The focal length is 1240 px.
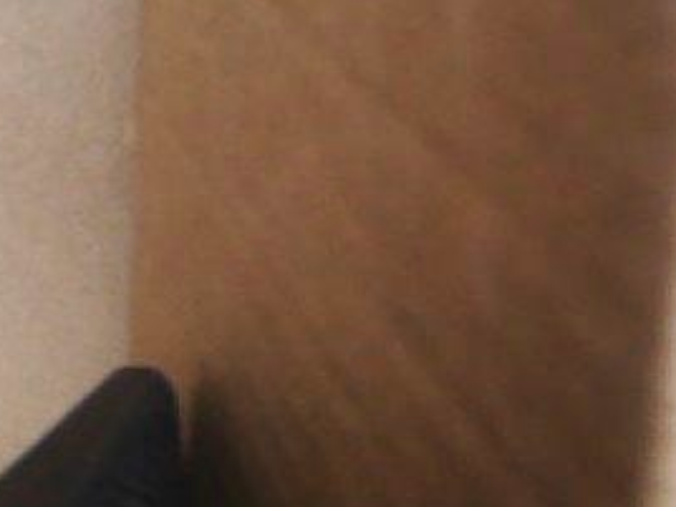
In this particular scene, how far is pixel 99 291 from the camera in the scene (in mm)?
173

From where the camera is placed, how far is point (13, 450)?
183mm

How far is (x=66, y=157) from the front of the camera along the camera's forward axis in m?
0.166

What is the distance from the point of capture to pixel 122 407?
11.1 cm

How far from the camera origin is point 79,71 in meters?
0.162

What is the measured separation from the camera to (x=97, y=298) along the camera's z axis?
0.173 meters

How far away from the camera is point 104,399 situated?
4.42 inches
